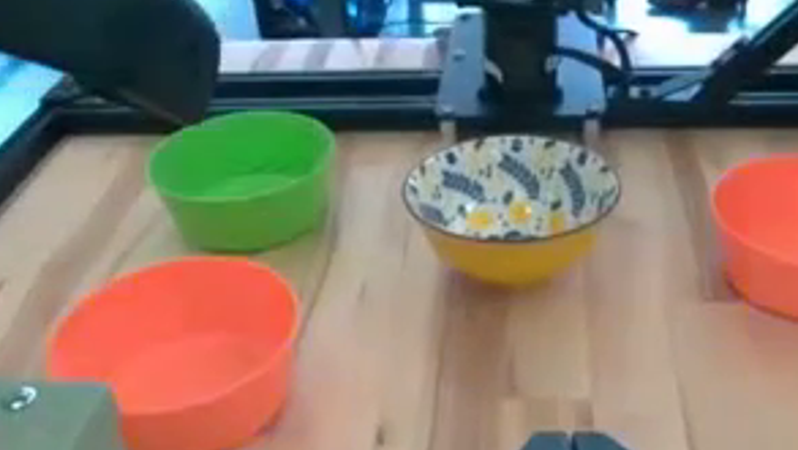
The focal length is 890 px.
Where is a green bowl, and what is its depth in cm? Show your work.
Location: (243, 165)
Opposite edges: (151, 182), (328, 182)
Size in the image = 328 - 151 = 177 px
Physical size ~ 11.4 cm
Depth = focal length * physical size / size in the image = 890 * 11.4 / 177 = 57.3 cm
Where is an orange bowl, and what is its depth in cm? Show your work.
Location: (181, 331)
Opposite edges: (47, 358), (290, 358)
Size in the image = 290 - 47 = 243 px
Physical size ~ 11.9 cm
Depth = focal length * physical size / size in the image = 890 * 11.9 / 243 = 43.6 cm
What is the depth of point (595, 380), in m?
0.451
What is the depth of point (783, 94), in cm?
67.2
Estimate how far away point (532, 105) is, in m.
0.652
